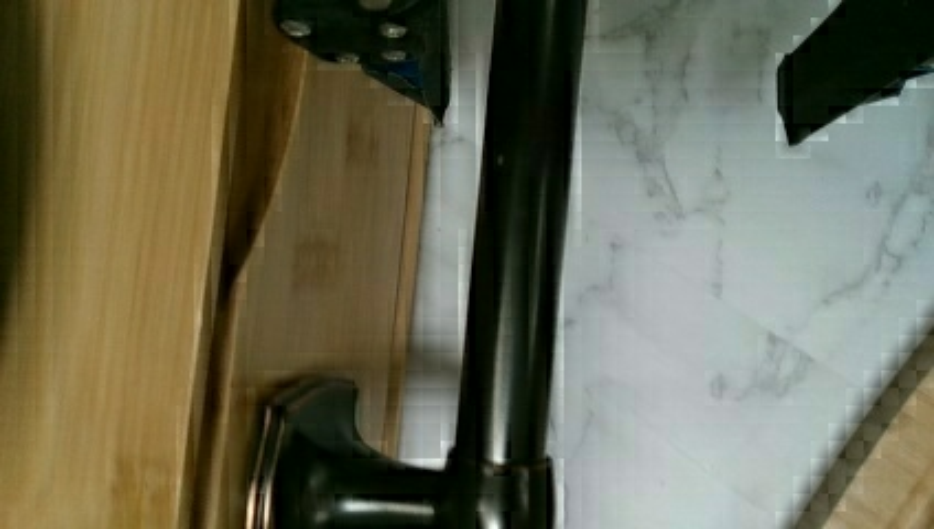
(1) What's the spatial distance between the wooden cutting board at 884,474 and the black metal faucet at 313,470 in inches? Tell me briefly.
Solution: Looks like 6 in.
